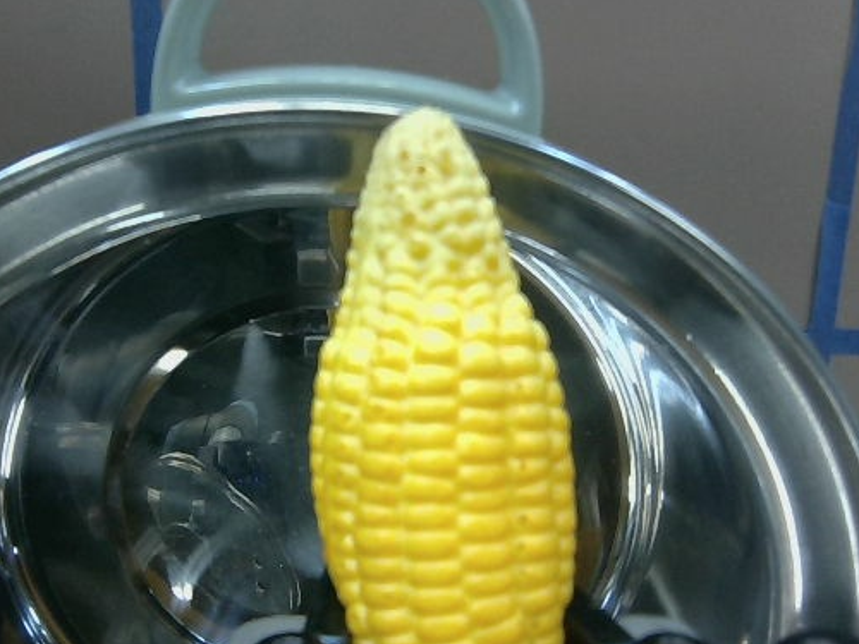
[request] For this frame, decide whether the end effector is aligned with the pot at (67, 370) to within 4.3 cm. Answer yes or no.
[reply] no
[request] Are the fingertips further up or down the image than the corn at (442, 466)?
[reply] down
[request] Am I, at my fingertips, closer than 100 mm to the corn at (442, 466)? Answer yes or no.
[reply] yes
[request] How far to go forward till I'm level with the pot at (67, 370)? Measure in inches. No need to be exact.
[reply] approx. 3 in
